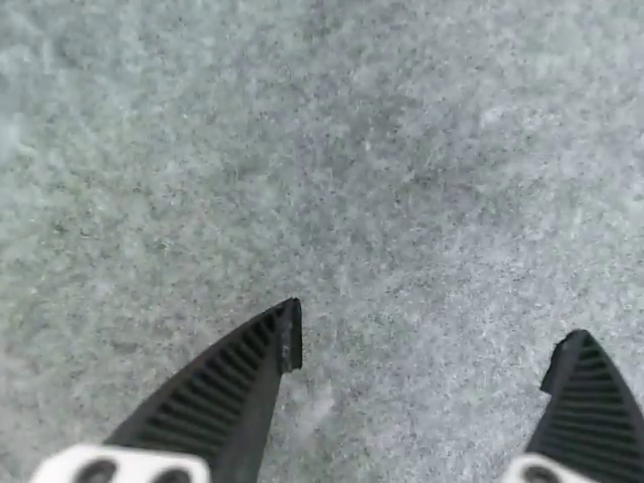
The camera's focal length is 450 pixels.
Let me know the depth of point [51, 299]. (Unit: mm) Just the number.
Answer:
156
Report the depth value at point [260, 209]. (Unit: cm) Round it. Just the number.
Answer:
16
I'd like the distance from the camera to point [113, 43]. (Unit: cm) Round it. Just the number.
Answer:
15
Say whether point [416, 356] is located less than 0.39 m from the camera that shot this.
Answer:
Yes.
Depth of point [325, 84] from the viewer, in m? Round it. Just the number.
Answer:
0.16
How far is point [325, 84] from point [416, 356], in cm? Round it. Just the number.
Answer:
10
